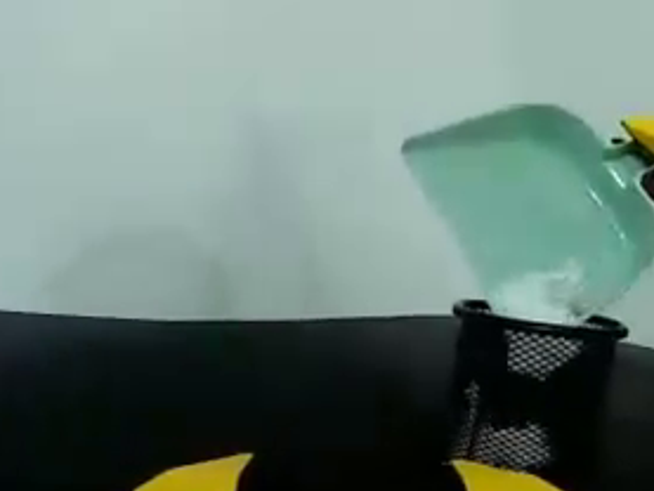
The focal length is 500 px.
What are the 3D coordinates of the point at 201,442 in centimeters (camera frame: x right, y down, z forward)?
(-7.1, 11.0, 25.8)

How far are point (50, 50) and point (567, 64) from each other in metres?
0.83

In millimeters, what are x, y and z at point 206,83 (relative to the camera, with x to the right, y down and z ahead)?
(-149, -197, 579)

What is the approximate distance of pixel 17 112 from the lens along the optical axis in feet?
1.48

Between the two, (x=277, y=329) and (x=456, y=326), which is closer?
(x=277, y=329)

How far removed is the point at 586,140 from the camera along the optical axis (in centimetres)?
28.5

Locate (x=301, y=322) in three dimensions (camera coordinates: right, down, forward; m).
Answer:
(-0.035, 0.101, 0.657)

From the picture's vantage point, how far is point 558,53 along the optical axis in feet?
2.66

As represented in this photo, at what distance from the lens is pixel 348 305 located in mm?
756

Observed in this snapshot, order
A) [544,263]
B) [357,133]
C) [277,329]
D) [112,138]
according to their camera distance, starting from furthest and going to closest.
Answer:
[357,133], [277,329], [112,138], [544,263]

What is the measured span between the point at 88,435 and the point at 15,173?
35.0 centimetres

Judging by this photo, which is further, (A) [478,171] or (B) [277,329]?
(B) [277,329]

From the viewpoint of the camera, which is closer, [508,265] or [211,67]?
[508,265]

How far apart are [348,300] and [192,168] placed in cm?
31.3

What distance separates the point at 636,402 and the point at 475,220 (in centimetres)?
25.5

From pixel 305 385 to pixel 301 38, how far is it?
470 millimetres

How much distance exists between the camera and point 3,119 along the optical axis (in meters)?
0.44

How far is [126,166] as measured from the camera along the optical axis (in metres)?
0.54

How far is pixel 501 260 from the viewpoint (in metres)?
0.28

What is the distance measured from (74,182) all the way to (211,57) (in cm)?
22.5

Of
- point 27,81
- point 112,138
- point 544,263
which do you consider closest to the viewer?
point 544,263

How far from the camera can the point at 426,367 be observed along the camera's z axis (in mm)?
488

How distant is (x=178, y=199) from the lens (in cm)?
58.0
